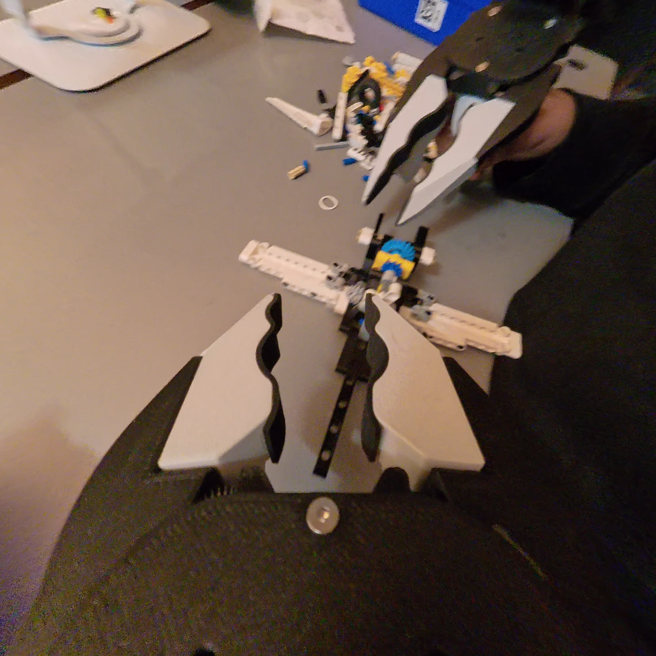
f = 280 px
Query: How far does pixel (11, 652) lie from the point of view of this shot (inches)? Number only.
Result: 5.2
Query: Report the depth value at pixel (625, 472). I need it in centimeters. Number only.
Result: 12.8
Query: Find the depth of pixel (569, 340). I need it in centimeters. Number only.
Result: 17.8
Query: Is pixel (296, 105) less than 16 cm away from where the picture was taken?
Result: no
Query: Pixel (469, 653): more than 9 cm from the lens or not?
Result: no
